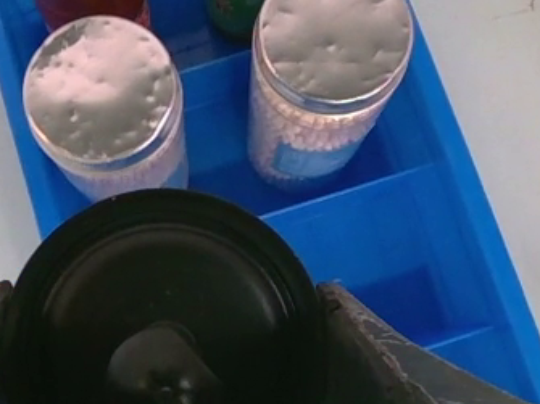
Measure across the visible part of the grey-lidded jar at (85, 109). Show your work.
Real size ≈ 5.6 cm
Edges: (27, 118), (180, 95)
Size in the image = √((180 - 27)² + (118 - 95)²) = 155 px
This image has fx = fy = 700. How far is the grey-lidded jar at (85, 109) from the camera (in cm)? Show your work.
Depth = focal length · real size / size in the image = 700 · 5.6 / 155 = 25.3 cm
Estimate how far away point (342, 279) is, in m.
0.385
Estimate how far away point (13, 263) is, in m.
0.401
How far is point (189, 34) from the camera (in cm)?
41.5
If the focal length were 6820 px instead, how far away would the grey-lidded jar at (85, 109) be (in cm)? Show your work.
Depth = focal length · real size / size in the image = 6820 · 5.6 / 155 = 246.4 cm
